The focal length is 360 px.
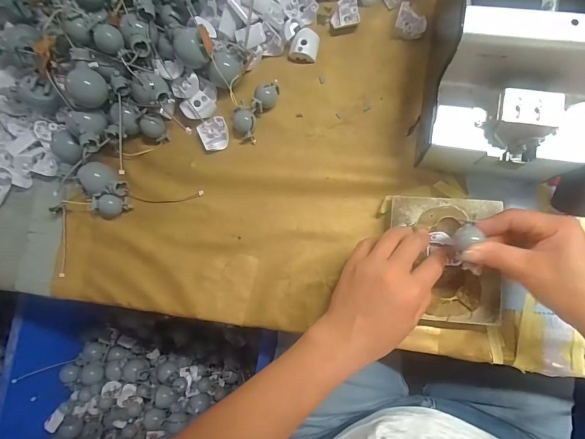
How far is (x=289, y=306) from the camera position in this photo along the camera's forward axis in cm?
37.8

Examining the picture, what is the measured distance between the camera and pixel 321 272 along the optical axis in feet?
1.226

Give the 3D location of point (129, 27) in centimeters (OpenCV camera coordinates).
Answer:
(-16.4, -19.5, 37.7)

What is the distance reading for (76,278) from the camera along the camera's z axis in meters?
0.427

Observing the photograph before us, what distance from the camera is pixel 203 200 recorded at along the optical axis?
0.410m

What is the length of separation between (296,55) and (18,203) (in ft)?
1.229

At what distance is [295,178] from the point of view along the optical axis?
39.0cm

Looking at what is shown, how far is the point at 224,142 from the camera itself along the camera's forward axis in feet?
1.349

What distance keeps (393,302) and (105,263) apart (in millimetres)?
326

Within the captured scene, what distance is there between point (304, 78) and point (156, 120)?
17.2cm

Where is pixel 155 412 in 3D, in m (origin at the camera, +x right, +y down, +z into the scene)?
(-0.238, 0.338, 0.650)

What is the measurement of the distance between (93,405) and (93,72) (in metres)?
0.609

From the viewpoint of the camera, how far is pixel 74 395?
67.8 cm

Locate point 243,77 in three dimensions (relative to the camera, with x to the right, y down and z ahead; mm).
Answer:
(-55, -161, 416)

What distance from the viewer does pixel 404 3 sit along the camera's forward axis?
1.269ft

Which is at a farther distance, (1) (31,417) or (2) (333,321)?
(1) (31,417)

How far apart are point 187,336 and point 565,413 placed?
0.589 metres

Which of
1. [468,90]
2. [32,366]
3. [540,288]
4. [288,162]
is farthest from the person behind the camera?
[32,366]

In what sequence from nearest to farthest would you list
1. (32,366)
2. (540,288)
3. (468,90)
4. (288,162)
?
(540,288) → (468,90) → (288,162) → (32,366)

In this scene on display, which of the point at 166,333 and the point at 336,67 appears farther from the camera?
the point at 166,333

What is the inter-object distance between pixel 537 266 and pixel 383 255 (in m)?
0.113

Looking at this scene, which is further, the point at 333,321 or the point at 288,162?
the point at 288,162

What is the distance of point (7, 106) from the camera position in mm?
446
